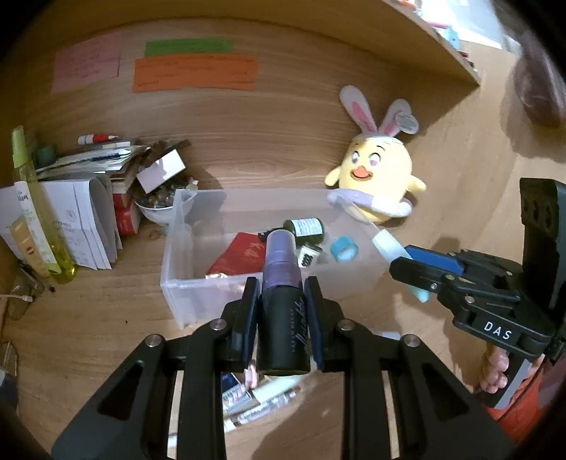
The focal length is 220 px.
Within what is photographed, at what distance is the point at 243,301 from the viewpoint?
0.318 feet

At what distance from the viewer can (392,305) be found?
0.26 meters

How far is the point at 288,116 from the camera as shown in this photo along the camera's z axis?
368 millimetres

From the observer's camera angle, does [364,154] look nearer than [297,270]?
No

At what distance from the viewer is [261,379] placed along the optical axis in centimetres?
16.3

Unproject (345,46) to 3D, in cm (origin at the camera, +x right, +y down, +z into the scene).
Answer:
(12.3, -35.8, 30.2)

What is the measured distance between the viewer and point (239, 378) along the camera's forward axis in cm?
15.8

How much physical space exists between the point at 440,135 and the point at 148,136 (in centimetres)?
53.3

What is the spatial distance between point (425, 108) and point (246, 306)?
477 millimetres

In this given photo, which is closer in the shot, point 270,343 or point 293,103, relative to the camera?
point 270,343

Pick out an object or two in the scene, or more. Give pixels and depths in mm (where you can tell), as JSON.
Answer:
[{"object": "clear plastic bin", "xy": [183, 304]}, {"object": "tall yellow-green bottle", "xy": [35, 212]}, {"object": "red packet", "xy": [244, 255], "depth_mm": 285}, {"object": "purple cap", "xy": [281, 283], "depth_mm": 111}]

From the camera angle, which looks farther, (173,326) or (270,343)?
(173,326)

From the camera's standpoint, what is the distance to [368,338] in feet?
0.23

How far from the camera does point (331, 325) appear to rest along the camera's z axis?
0.264 feet

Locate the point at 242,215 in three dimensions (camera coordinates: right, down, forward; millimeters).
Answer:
(-61, -21, 324)

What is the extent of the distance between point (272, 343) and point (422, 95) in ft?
1.64

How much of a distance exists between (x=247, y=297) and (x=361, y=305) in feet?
0.68

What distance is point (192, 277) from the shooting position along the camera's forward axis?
9.74 inches
